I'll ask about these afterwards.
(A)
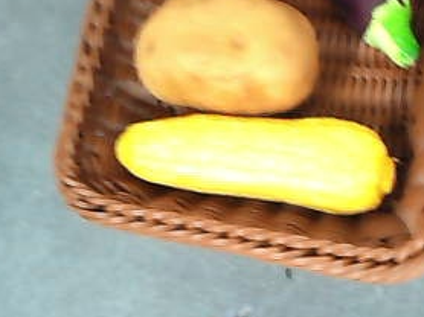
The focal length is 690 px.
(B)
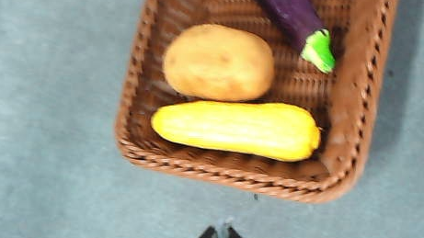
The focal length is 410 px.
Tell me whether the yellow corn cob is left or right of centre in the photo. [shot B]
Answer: Right.
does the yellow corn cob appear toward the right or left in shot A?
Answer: Right.
